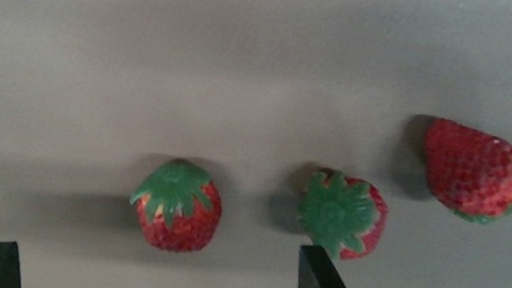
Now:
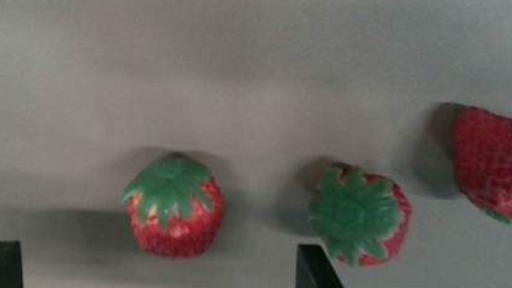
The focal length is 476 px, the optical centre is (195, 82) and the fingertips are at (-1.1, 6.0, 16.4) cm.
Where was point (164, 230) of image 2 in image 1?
[169, 228]
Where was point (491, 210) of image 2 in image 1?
[457, 209]
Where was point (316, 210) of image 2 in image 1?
[303, 210]
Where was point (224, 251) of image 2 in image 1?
[222, 246]
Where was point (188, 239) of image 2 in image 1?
[190, 235]
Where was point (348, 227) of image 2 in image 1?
[330, 225]
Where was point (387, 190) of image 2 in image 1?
[365, 192]
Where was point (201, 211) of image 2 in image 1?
[201, 211]
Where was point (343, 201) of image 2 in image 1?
[326, 202]
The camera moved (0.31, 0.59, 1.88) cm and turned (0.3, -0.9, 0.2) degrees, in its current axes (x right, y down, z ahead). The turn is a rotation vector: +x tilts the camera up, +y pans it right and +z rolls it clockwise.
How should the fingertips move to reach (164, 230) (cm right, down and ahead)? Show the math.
Same point in image 1: (169, 228)
Lens distortion: small
Without the rotation = (169, 228) rotated by (-0.3, 0.9, -0.2) degrees = (177, 231)
Parallax in x = 177 - 164 = 13 px
Pixels from centre = 177 - 195 = -18 px
Depth = (focal length * move right - pixels from centre * move ahead) / parallax = (476 * 0.31 - (-18) * 1.88) / 13 = (147.56 - (-33.84)) / 13 = 181.4 / 13 = 14.0 cm
Right of the camera = (x - centre x) * depth / focal length = (164 - 195) * 14.0 / 476 = -0.9 cm
Down from the camera = (y - centre y) * depth / focal length = (230 - 82) * 14.0 / 476 = 4.4 cm
Offset = (right, down, depth) - fingertips = (-0.9, 4.4, 14.0) - (-1.1, 6.0, 16.4) = (0.2, -1.6, -2.4) cm
If I closed now, would that point be between the fingertips? no
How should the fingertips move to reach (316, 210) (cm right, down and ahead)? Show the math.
Same point in image 1: (303, 210)
Lens distortion: small
Without the rotation = (303, 210) rotated by (-0.3, 0.9, -0.2) degrees = (312, 213)
Parallax in x = 312 - 316 = -4 px, too small to triangulate
Estimated depth ≈ 15.2 cm
Right of the camera = (x - centre x) * depth / focal length = (316 - 195) * 15.2 / 476 = 3.9 cm
Down from the camera = (y - centre y) * depth / focal length = (210 - 82) * 15.2 / 476 = 4.1 cm
Offset = (right, down, depth) - fingertips = (3.9, 4.1, 15.2) - (-1.1, 6.0, 16.4) = (5.0, -1.9, -1.2) cm
If I closed now, would that point be between the fingertips? no
